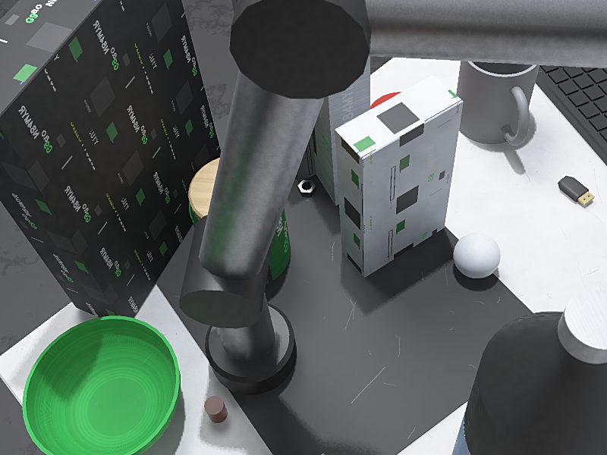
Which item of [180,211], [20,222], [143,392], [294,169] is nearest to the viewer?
[294,169]

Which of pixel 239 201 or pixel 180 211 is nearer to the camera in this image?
pixel 239 201

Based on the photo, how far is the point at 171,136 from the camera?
659mm

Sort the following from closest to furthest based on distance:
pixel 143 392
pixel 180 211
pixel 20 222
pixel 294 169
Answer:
pixel 294 169 → pixel 20 222 → pixel 143 392 → pixel 180 211

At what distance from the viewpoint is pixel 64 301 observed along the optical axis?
1554 millimetres

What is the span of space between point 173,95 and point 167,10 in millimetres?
78

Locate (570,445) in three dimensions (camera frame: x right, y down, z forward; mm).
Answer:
(133, 108, 367)

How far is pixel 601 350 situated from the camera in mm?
326

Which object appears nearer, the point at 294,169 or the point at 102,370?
the point at 294,169

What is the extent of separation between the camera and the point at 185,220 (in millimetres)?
737

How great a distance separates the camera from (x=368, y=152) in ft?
1.836

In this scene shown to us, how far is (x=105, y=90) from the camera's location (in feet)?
1.793

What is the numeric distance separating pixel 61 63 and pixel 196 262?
162mm

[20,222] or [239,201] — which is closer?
[239,201]

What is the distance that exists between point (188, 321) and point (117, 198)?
0.487 feet

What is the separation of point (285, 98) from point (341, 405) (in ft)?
1.183

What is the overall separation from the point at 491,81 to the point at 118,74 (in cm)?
35.9

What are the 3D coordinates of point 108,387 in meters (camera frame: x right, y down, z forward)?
(-0.175, 0.144, 0.662)

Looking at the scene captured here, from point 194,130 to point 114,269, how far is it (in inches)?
5.96

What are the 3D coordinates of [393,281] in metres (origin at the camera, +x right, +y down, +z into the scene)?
(0.085, 0.052, 0.703)

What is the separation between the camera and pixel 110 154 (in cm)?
57.9

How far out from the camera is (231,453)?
0.625 m

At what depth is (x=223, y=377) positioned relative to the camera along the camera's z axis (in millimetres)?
629
